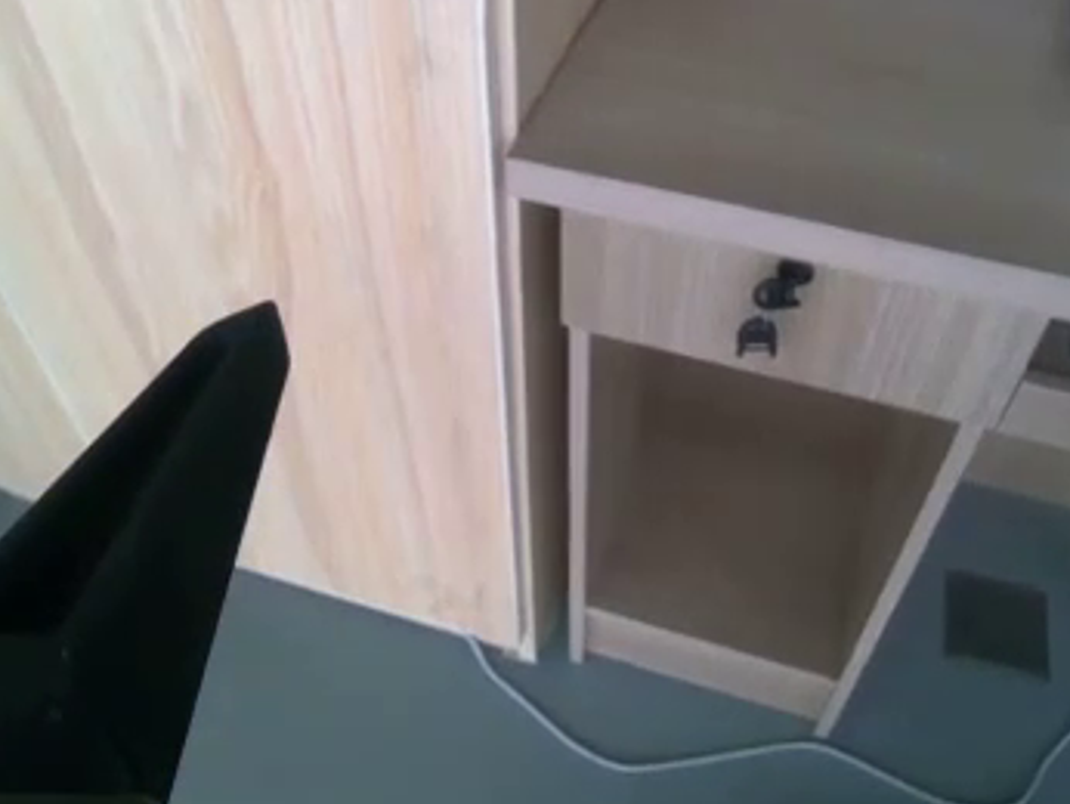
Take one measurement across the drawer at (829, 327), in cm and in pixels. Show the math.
Real span ≈ 26.5 cm
Opposite edges: (565, 267), (1020, 372)
Apparent span = √((1020 − 565)² + (372 − 267)²) = 467 px
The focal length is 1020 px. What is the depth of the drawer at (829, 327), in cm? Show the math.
Depth = focal length × real span ÷ apparent span = 1020 × 26.5 ÷ 467 = 57.9 cm
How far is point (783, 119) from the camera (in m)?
0.576
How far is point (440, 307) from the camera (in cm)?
65.5
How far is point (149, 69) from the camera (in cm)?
57.7
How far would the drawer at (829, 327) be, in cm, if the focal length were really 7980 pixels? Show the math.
Depth = focal length × real span ÷ apparent span = 7980 × 26.5 ÷ 467 = 452.8 cm
